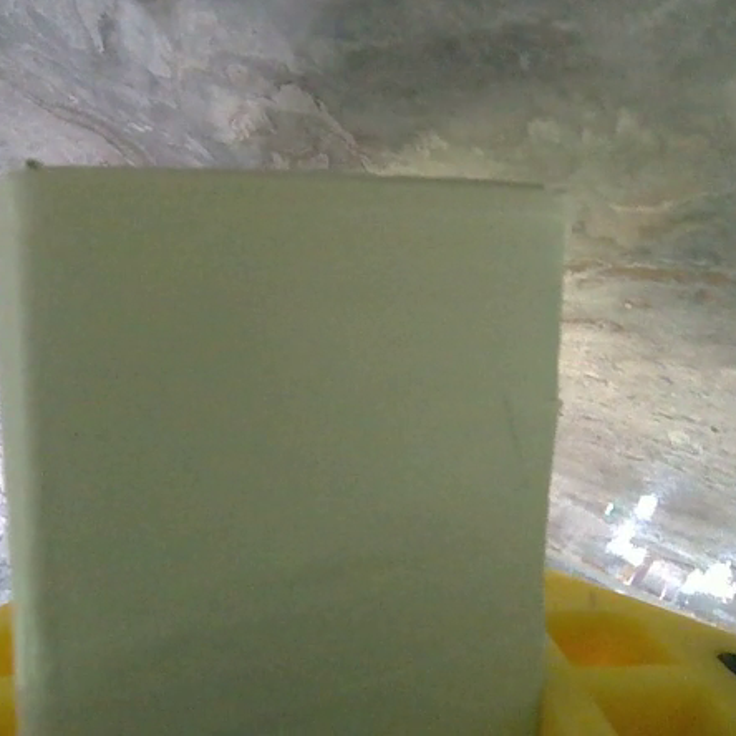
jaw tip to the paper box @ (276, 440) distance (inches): 2
